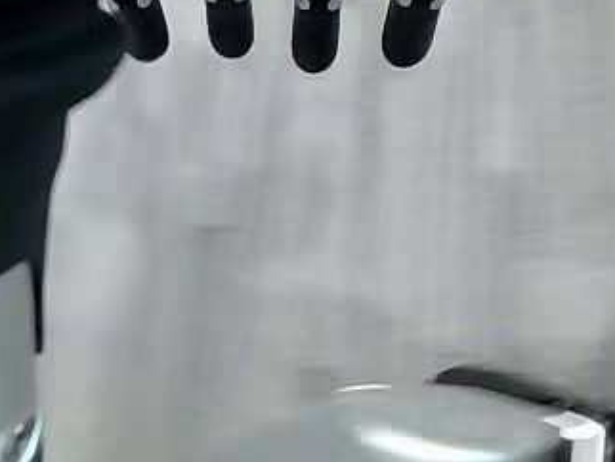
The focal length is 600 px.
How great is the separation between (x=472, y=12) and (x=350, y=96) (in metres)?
0.16

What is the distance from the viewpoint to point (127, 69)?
74.7cm

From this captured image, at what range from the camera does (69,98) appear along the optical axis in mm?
71

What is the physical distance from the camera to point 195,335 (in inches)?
26.39

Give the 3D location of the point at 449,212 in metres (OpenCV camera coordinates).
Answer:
(0.145, -0.020, 0.631)

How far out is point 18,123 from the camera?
0.211 feet

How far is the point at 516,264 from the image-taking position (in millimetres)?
610

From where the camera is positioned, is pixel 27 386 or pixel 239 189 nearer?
pixel 27 386

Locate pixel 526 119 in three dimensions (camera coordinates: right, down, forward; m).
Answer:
(0.223, -0.116, 0.630)

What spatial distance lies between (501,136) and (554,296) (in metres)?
0.17

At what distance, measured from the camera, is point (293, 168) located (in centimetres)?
67.7

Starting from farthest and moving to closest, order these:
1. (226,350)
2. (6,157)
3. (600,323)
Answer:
(226,350), (600,323), (6,157)

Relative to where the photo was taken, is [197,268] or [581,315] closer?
[581,315]

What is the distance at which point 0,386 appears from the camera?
0.243ft

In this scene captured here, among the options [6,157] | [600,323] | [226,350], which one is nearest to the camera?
[6,157]

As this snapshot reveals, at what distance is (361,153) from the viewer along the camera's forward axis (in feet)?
2.17

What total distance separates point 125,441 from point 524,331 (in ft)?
1.42

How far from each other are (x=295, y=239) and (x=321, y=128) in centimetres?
12.9

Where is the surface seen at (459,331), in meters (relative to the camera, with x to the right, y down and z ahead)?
(0.147, 0.097, 0.611)

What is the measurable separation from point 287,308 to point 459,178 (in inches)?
8.89

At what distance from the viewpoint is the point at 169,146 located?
2.348 feet

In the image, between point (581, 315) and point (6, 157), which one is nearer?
point (6, 157)

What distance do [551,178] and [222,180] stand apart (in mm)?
348
